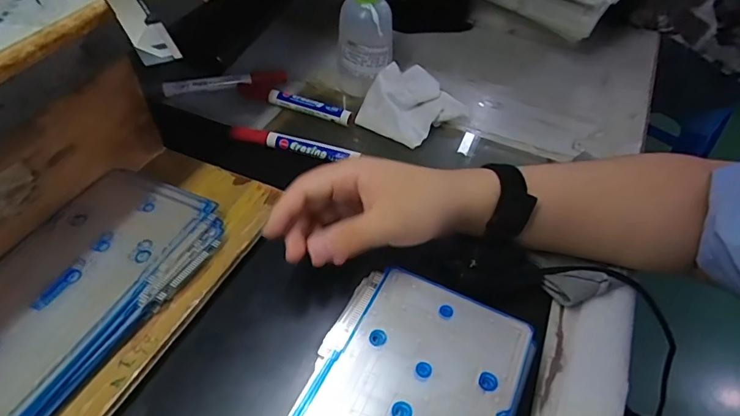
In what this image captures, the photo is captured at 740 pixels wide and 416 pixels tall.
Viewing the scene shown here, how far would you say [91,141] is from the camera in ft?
1.298

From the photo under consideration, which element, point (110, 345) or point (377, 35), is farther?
point (377, 35)

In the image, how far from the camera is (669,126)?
141.5cm

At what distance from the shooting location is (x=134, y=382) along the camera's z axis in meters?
0.312

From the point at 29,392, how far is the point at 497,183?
334mm

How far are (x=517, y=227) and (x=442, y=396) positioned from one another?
139 millimetres

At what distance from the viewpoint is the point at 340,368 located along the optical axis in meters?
0.293

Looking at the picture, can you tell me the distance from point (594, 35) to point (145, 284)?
61.9 cm

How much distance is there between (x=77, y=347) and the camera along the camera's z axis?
30.2cm

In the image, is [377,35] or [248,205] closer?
[248,205]

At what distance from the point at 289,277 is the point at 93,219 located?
6.57 inches

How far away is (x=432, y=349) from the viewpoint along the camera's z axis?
304mm

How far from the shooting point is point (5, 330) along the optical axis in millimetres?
311

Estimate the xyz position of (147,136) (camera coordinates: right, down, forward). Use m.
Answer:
(-0.214, -0.069, 0.448)

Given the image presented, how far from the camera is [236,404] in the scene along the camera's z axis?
0.317 metres

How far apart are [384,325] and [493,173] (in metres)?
0.140

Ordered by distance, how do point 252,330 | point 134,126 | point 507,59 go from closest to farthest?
point 252,330 < point 134,126 < point 507,59

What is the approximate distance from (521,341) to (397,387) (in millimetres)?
90

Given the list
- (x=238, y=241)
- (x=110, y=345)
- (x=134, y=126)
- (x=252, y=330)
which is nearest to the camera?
(x=110, y=345)

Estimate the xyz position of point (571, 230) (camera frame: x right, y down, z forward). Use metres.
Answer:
(0.160, 0.018, 0.368)

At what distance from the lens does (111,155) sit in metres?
0.418

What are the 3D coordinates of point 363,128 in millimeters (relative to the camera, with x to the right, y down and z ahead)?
(-7, -89, 517)

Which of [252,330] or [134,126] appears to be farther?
[134,126]
